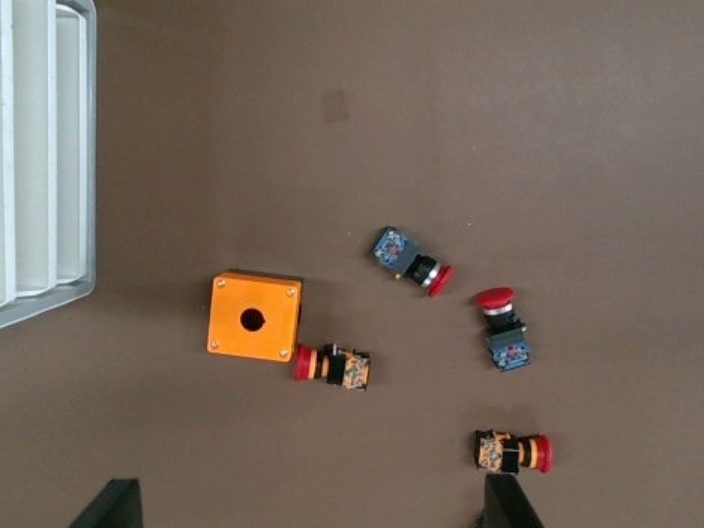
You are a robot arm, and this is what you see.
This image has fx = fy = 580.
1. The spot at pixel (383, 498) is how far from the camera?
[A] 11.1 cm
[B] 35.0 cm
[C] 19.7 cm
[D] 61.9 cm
D
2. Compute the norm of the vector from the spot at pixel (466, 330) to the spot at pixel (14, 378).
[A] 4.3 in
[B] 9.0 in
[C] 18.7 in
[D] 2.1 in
C
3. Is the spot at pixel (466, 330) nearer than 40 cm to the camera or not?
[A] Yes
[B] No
B
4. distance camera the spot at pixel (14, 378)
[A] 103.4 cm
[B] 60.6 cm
B
